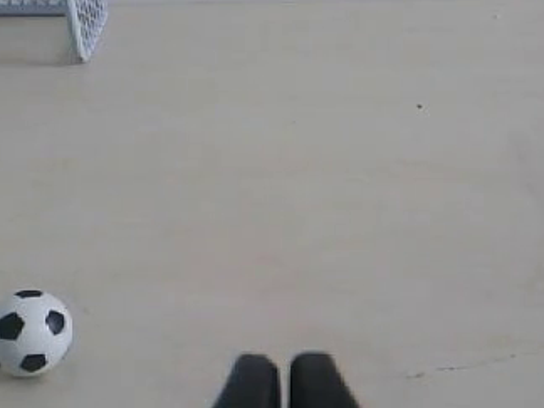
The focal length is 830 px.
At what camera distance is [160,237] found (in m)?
0.431

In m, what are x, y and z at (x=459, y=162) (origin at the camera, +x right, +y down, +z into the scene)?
(0.108, -0.024, 0.474)

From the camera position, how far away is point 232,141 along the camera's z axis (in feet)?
1.651

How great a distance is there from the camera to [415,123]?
20.05 inches

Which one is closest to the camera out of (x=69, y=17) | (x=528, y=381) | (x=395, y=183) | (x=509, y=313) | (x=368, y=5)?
(x=528, y=381)

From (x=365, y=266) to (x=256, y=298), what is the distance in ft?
0.186

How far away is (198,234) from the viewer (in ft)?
1.416

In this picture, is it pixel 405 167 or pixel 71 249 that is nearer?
pixel 71 249

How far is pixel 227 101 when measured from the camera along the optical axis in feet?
1.783

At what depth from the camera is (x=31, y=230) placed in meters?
0.441

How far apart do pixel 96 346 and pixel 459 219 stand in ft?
0.636

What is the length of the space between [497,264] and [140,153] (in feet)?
0.723

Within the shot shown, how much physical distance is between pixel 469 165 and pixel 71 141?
0.240 metres

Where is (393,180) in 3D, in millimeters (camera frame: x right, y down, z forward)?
(68, -13, 462)

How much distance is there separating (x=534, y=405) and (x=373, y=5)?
405 millimetres

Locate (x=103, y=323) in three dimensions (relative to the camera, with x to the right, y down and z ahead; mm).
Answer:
(-77, 55, 384)

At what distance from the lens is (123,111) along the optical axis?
54.0 centimetres

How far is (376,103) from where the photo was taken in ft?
1.746

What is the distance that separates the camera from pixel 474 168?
0.468m

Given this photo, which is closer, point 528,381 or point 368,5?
point 528,381

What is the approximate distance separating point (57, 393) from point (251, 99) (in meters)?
0.254

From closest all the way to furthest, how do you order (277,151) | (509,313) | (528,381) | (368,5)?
(528,381), (509,313), (277,151), (368,5)

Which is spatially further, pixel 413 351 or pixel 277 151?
pixel 277 151
